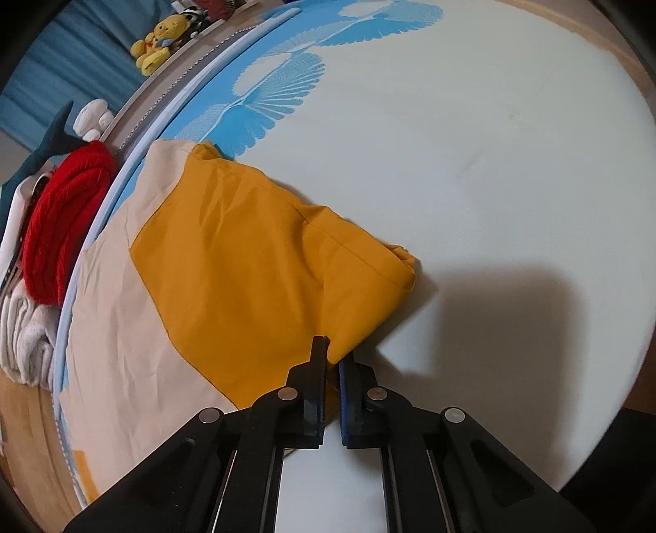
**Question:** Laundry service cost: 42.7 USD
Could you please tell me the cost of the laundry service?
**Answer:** 42.7 USD

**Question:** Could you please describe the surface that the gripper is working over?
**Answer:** A pale, rounded surface with a blue wing-like print

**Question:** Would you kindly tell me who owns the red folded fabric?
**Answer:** I can't tell from the photo

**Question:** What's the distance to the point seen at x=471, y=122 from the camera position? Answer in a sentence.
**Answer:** The point seen at x=471, y=122 appears at a camera distance of 5.5 inches.

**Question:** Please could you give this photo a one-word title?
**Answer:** Folding

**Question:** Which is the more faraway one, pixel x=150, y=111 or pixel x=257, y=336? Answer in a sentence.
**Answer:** Between pixel x=257, y=336 and pixel x=150, y=111, the one that lies farther from the camera is pixel x=150, y=111.

